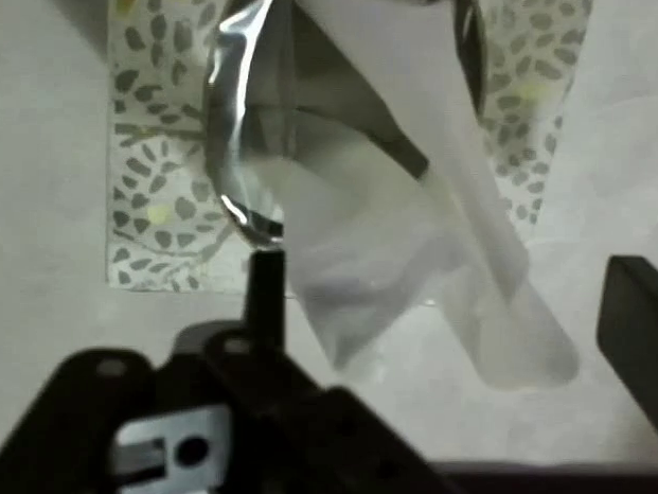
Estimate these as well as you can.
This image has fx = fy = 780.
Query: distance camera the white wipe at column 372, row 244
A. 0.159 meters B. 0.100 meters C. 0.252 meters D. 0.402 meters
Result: A.
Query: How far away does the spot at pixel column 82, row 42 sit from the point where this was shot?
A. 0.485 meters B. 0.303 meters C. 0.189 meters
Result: B.
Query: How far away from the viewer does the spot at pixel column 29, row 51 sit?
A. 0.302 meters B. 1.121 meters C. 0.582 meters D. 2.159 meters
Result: A.
